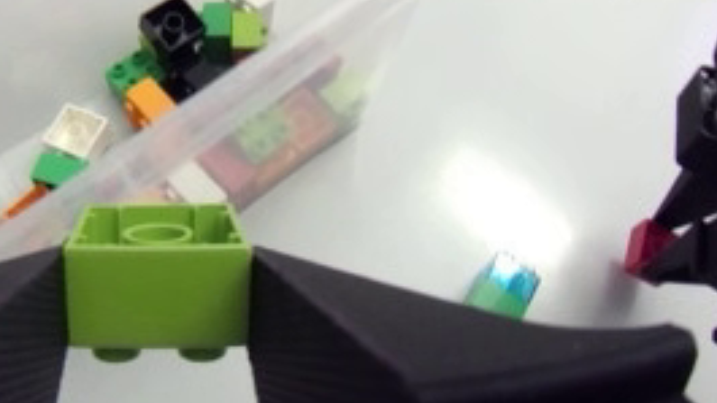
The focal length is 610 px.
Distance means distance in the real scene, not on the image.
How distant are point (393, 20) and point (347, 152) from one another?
11.5 centimetres

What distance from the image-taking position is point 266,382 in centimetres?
9.1

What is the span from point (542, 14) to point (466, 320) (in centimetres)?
47.8

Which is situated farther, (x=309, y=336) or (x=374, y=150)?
(x=374, y=150)

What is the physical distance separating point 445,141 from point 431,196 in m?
0.043

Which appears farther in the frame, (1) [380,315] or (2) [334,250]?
(2) [334,250]

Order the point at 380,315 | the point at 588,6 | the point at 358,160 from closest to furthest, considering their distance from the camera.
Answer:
the point at 380,315 < the point at 358,160 < the point at 588,6

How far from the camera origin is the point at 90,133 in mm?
349

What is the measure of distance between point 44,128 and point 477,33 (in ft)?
1.087

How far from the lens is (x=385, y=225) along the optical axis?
0.383 meters

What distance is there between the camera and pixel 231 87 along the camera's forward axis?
19.8 centimetres

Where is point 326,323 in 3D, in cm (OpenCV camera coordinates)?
(-0.3, 1.4, 6.8)

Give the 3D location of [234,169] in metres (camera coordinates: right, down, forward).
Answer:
(-0.062, -0.016, 0.301)

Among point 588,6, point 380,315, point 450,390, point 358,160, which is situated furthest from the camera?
point 588,6

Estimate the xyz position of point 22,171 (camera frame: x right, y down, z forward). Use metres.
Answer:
(-0.213, -0.015, 0.351)

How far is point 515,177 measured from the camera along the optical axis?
1.363ft

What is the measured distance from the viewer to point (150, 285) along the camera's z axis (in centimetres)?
9.7

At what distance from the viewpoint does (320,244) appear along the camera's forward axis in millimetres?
370

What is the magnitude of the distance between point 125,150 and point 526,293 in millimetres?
246

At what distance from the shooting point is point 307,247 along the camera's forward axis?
368 mm

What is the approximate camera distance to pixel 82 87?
1.207ft

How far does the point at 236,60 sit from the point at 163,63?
5.0cm
